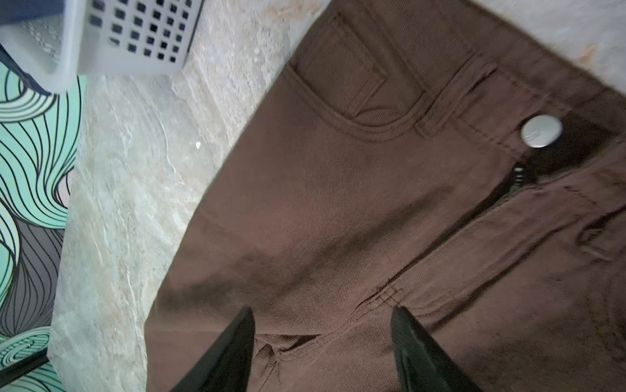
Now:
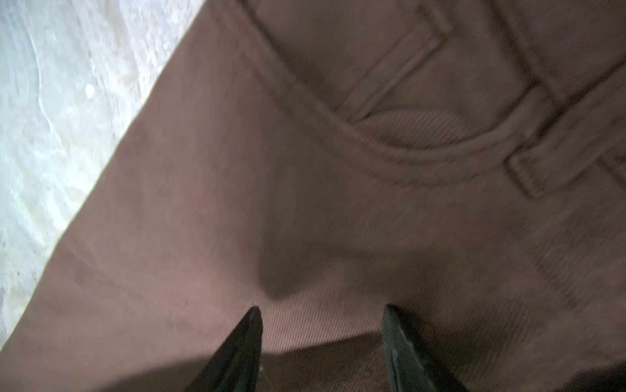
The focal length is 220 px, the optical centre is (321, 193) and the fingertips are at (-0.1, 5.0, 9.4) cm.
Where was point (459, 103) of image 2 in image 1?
[393, 105]
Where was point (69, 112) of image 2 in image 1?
[185, 159]
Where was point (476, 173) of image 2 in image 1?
[402, 133]
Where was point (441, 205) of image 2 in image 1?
[391, 148]
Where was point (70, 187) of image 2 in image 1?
[188, 202]
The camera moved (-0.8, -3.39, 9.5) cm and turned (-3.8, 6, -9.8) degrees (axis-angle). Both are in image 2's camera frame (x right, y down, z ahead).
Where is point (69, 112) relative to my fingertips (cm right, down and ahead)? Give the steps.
Match in image 1: (185, 159)
Lens distortion: small
Corrected for the turn = (185, 159) rotated by (3.8, -6, 9.8) degrees = (158, 114)
Shift in x = 158 − 69 = 89 px
Pixels from centre = 158 − 321 = -163 px
Depth = (focal length × move right − pixels from centre × move ahead) ÷ shift = (220 × (-0.8) − (-163) × 9.5) ÷ 89 = (-176 − (-1548.5)) ÷ 89 = 1372.5 ÷ 89 = 15.4 cm
Right of the camera ≈ -17.7 cm
Down from the camera ≈ -5.2 cm
From the fingertips = (right, down, depth) − fingertips = (-17.7, -5.2, 15.4) − (-0.1, 5.0, 9.4) = (-17.6, -10.2, 6.0) cm
Would the fingertips close on that exact spot? no
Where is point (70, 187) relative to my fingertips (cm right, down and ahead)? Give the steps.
Match in image 1: (188, 202)
Lens distortion: small
Corrected for the turn = (188, 202) rotated by (3.8, -6, 9.8) degrees = (156, 161)
Shift in x = 156 − 70 = 86 px
Pixels from centre = 156 − 321 = -165 px
Depth = (focal length × move right − pixels from centre × move ahead) ÷ shift = (220 × (-0.8) − (-165) × 9.5) ÷ 86 = (-176 − (-1567.5)) ÷ 86 = 1391.5 ÷ 86 = 16.2 cm
Right of the camera = (x − centre x) × depth ÷ focal length = (70 − 321) × 16.2 ÷ 220 = -18.5 cm
Down from the camera = (y − centre y) × depth ÷ focal length = (187 − 193) × 16.2 ÷ 220 = -0.4 cm
From the fingertips = (right, down, depth) − fingertips = (-18.5, -0.4, 16.2) − (-0.1, 5.0, 9.4) = (-18.4, -5.4, 6.8) cm
Would the fingertips close on that exact spot? no
